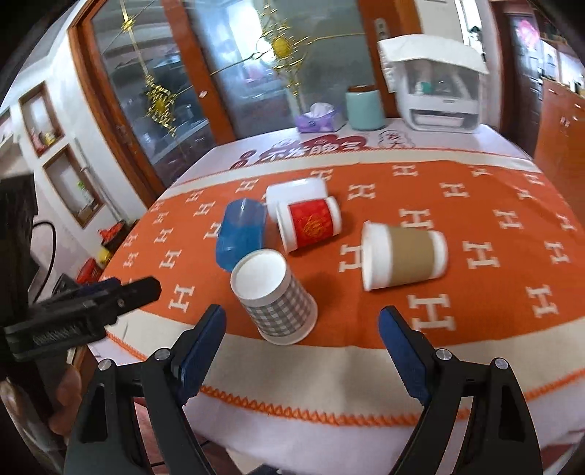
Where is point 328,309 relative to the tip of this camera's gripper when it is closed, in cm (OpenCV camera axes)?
(2.9, 3.0, 12.1)

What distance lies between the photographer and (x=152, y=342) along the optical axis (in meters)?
0.270

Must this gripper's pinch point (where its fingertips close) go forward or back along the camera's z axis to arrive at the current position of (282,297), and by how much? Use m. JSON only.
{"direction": "forward", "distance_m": 0.059}

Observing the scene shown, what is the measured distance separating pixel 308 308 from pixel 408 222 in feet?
0.650

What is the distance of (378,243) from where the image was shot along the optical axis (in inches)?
8.23

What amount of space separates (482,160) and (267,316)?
1.845ft

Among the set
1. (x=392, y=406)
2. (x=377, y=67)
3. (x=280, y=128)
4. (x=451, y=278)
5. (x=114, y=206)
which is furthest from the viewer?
(x=114, y=206)

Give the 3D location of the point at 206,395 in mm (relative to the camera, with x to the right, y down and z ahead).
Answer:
(-111, 168, 205)

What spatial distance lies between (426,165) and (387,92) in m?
0.419

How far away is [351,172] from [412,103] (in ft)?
1.045

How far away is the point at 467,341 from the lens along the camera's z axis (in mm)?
173

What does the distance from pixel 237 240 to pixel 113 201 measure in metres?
1.678

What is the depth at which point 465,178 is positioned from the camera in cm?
34.0

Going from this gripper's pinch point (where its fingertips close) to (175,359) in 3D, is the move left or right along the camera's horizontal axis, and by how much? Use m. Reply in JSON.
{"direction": "left", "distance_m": 0.052}

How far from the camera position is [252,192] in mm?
478

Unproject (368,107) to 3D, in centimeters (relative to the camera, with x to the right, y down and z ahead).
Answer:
(19.3, -41.7, 53.2)

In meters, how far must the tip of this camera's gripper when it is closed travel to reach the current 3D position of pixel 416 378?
0.075

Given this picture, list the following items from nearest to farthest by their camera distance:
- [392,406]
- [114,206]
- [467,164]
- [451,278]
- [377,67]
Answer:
[392,406] → [451,278] → [467,164] → [377,67] → [114,206]

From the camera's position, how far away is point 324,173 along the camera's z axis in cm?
45.7

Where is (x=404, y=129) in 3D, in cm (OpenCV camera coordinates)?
(31.1, -37.0, 55.5)

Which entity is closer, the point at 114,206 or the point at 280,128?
the point at 280,128

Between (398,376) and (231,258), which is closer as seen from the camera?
(398,376)

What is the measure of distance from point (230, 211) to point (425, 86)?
60.9 centimetres

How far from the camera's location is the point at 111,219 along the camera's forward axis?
4.060ft

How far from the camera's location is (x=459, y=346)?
174 millimetres

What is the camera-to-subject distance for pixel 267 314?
0.639 ft

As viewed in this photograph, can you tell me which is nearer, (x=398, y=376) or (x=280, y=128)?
(x=398, y=376)
